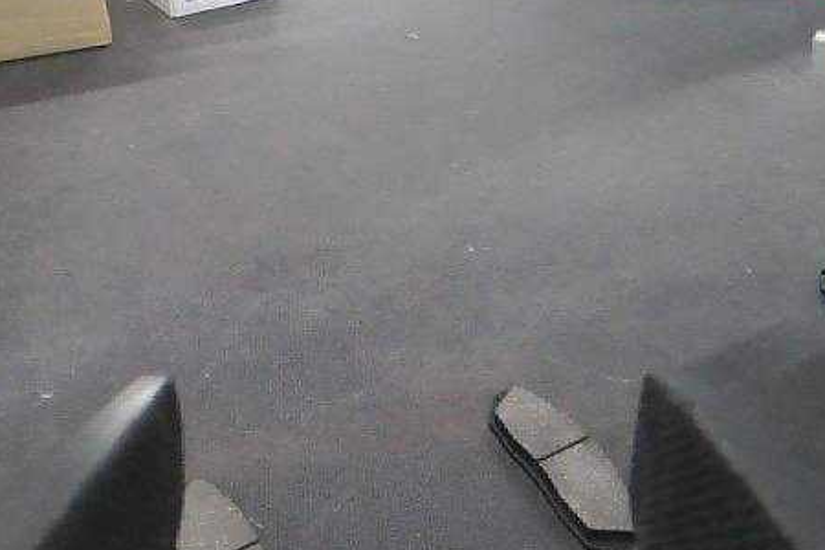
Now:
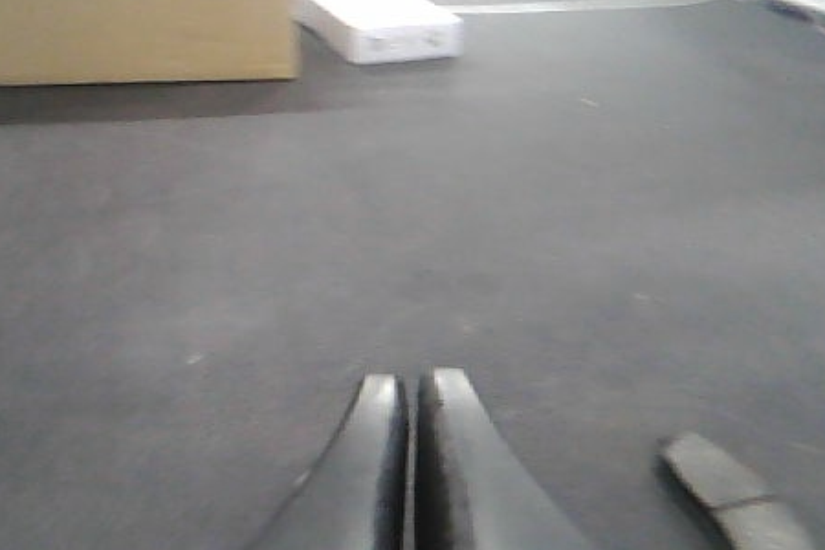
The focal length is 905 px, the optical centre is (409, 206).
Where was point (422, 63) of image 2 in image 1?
[242, 8]
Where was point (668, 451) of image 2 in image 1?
[498, 409]
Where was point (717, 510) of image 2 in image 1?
[540, 460]
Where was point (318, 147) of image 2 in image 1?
[145, 126]
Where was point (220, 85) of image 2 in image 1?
[32, 62]
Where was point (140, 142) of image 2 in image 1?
out of view
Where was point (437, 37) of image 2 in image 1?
out of view
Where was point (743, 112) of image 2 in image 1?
[555, 28]
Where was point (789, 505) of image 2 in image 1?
[603, 439]
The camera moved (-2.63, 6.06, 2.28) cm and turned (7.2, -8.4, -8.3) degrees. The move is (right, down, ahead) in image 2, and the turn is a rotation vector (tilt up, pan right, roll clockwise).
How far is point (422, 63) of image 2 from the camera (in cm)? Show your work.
Same point in image 1: (242, 8)
Lens distortion: small
Without the rotation = (242, 8) rotated by (-7.2, 8.4, 8.3) degrees = (399, 115)
Parallax in y = 115 - 63 = 52 px
Pixels from centre = 115 - 206 = -91 px
Depth = (focal length * move down - pixels from centre * move ahead) / parallax = (905 * 6.06 - (-91) * 2.28) / 52 = (5484.3 - (-207.48)) / 52 = 5691.78 / 52 = 109.5 cm
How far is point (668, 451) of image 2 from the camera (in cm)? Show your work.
Same point in image 1: (498, 409)
Lens distortion: small
Without the rotation = (498, 409) rotated by (-7.2, 8.4, 8.3) degrees = (600, 560)
Parallax in y = 560 - 451 = 109 px
Pixels from centre = 560 - 206 = 354 px
Depth = (focal length * move down - pixels from centre * move ahead) / parallax = (905 * 6.06 - 354 * 2.28) / 109 = (5484.3 - 807.12) / 109 = 4677.18 / 109 = 42.9 cm
